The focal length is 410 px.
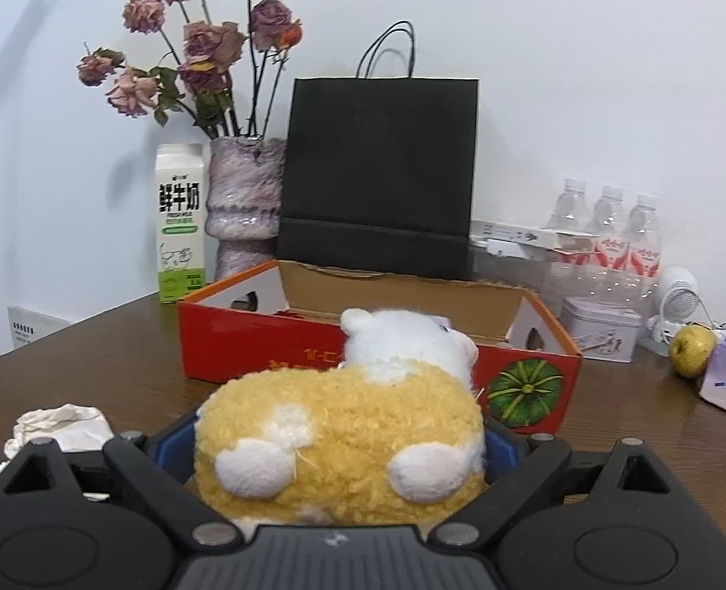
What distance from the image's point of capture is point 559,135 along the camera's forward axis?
0.54 meters

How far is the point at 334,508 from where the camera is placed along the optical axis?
0.09m

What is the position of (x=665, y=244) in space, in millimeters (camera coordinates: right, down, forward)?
(486, -87, 529)

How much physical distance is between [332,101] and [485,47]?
26.3 cm

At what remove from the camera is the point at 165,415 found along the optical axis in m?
0.28

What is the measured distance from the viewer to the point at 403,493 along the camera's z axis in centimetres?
8.8

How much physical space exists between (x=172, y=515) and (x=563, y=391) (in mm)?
289

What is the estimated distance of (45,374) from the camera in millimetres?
305

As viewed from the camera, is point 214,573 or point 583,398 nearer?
point 214,573

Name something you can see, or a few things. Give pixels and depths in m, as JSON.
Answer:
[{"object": "red cardboard box", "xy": [263, 339], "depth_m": 0.313}, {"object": "plush toy", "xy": [342, 441], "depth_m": 0.094}]

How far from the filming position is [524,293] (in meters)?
0.48

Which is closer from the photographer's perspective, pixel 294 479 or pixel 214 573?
pixel 214 573

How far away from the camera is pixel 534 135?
0.55 meters

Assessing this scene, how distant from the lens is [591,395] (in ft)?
1.20

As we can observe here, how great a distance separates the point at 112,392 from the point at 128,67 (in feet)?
1.42

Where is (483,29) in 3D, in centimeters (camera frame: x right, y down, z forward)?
(19.3, -41.4, 52.7)

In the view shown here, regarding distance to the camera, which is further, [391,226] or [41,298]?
[41,298]

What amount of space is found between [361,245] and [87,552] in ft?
1.64
